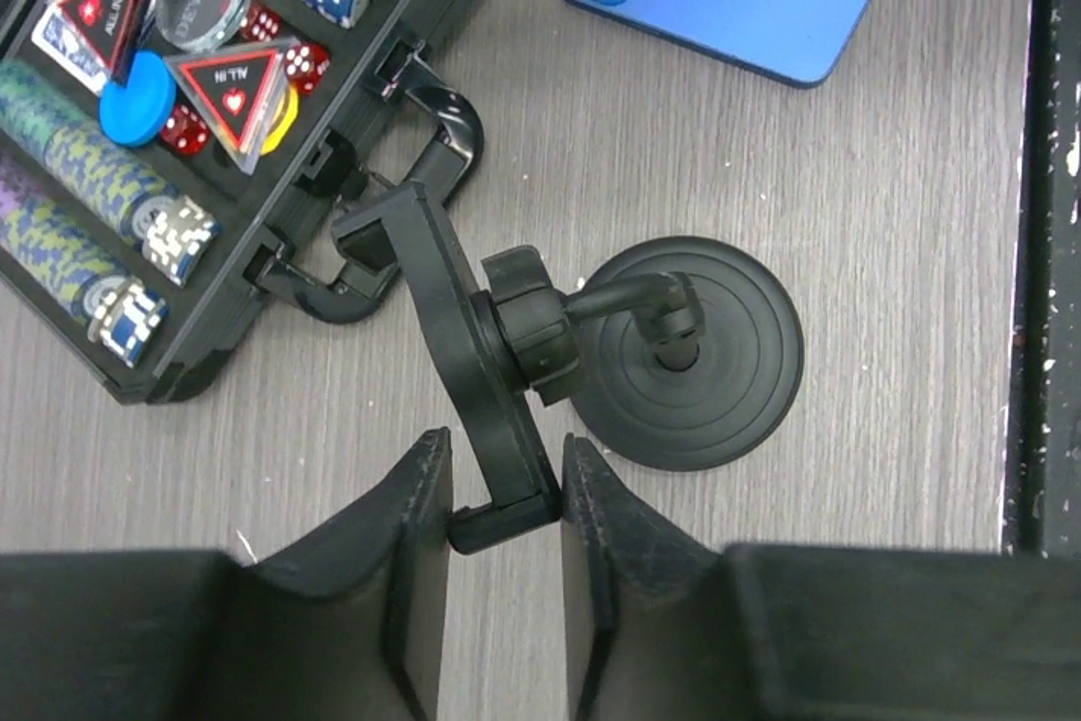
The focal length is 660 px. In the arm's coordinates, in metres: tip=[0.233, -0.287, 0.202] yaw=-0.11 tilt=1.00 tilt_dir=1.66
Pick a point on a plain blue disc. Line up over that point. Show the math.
Plain blue disc: at (135, 110)
Spot straight below the gripper: (499, 446)
Offset right in the image ≈ -0.237 m
Offset up in the image ≈ 0.171 m
Image right, in the arm's axes = (cos(yaw), sin(yaw)) = (cos(-0.11), sin(-0.11)) = (0.994, -0.110)
Image up, in the arm's axes = (-sin(yaw), cos(yaw)) = (0.110, 0.994)
Move = offset right × image right + offset up × image up = -0.237 × (0.994, -0.110) + 0.171 × (0.110, 0.994) = (-0.217, 0.196) m
Target = tip + move = (0.233, -0.287) + (-0.217, 0.196) = (0.016, -0.091) m
Length of the move = √((-0.217)² + 0.196²) = 0.292 m
Already lined up (within 0.02 m)? 0.292 ≥ 0.02, so no
